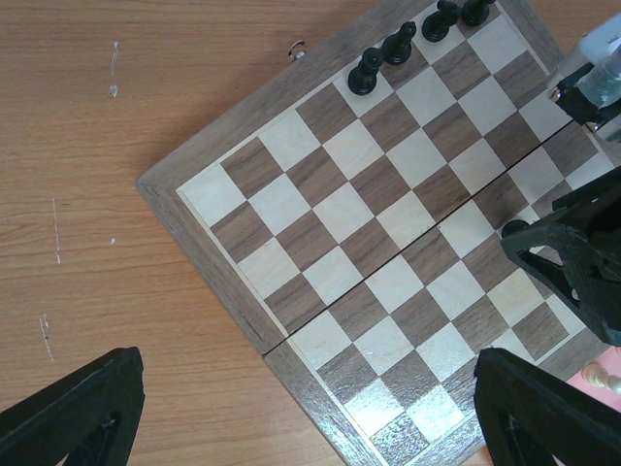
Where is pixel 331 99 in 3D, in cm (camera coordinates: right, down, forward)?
(1.6, -9.0, 25.1)

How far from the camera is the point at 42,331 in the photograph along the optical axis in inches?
10.54

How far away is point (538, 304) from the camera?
258 mm

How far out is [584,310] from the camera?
0.573 feet

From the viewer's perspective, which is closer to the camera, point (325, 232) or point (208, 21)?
point (325, 232)

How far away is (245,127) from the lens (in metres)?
0.249

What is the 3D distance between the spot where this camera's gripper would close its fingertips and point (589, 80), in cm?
15.2

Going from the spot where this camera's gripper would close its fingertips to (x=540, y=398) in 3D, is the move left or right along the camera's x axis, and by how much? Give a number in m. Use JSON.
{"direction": "right", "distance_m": 0.042}

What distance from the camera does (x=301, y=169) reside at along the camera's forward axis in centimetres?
25.1

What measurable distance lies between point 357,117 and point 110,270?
0.667ft

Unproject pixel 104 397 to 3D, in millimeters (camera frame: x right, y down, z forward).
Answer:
(-42, 34, 78)

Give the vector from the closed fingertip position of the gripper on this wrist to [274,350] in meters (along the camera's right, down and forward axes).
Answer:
(-0.022, 0.042, 0.154)

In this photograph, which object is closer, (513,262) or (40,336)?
(513,262)

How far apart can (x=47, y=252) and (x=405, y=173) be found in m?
0.257

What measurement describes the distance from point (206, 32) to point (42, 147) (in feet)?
0.469

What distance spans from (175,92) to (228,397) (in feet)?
0.733

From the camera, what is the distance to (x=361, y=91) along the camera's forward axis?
247 mm

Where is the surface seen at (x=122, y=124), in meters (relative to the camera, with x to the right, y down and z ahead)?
(-0.132, -0.079, 0.270)

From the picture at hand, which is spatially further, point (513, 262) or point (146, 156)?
point (146, 156)

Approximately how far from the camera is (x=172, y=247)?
0.892 feet

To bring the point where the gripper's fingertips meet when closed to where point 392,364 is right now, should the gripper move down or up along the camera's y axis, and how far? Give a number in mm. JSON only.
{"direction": "down", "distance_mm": 52}

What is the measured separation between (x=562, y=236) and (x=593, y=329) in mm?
54

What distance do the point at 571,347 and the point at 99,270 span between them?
0.336 meters

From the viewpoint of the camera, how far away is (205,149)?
0.248 m

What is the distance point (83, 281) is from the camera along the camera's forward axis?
0.882ft
